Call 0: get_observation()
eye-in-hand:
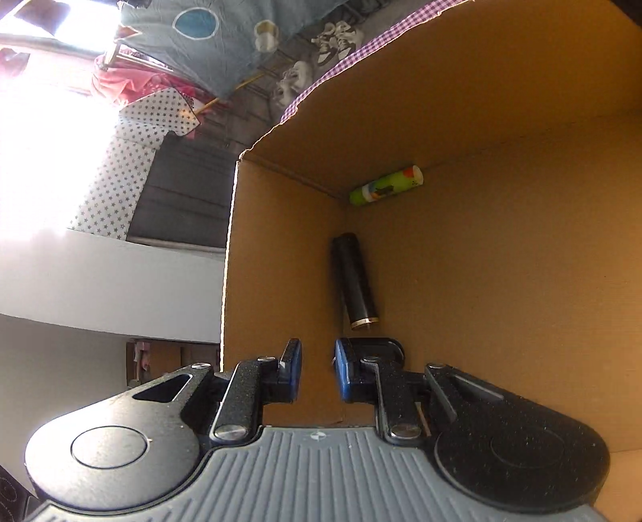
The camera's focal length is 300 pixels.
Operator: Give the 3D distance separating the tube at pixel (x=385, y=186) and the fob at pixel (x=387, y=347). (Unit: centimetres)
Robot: 11.7 centimeters
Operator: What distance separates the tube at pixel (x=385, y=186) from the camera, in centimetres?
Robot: 21.5 centimeters
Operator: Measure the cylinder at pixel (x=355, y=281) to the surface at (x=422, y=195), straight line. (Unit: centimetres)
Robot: 8.0 centimeters
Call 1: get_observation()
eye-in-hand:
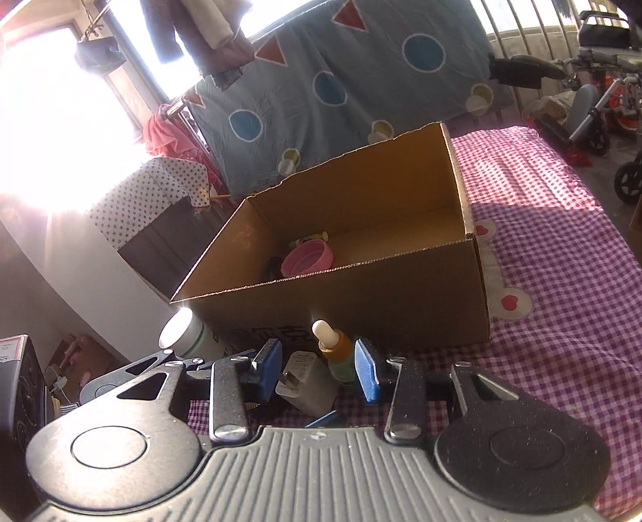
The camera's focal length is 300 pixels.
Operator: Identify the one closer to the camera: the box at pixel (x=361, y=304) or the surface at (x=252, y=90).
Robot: The box at pixel (x=361, y=304)
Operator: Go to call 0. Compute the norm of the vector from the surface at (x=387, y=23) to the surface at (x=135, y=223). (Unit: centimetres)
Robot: 120.7 centimeters
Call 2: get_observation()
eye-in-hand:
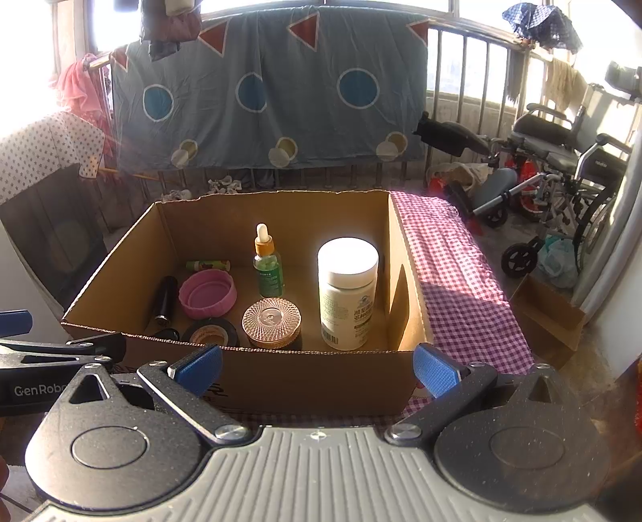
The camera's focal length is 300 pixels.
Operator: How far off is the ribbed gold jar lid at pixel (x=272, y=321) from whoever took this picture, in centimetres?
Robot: 26.4 centimeters
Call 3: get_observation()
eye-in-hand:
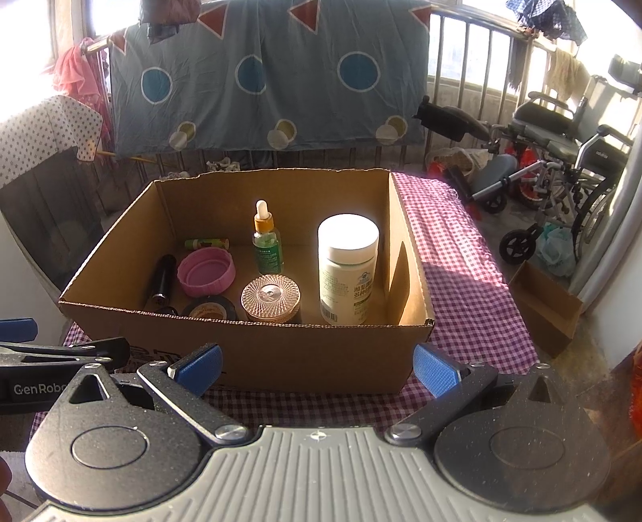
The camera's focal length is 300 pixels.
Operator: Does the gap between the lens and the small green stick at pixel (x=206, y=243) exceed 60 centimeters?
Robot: No
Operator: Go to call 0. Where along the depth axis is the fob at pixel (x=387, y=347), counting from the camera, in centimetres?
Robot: 19.6 centimeters
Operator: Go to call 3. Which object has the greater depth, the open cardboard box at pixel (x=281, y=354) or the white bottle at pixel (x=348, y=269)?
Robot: The white bottle
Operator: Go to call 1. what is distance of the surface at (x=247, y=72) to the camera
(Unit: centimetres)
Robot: 126.5 centimeters
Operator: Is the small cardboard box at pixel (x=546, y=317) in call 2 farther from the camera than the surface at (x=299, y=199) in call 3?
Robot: Yes
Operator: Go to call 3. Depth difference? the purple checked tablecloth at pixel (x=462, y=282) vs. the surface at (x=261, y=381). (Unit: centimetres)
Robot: 10.2 centimeters
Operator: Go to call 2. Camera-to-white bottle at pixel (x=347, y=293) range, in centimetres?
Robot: 23.3 centimeters
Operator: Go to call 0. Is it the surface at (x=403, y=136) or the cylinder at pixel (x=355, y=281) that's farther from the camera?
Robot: The cylinder at pixel (x=355, y=281)
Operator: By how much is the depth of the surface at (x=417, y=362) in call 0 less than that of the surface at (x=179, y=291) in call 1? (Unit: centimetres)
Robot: 11.5 centimeters
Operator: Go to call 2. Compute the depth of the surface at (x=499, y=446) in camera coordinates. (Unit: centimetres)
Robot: 4.5 centimeters
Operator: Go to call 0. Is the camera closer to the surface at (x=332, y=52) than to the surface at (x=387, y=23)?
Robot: No
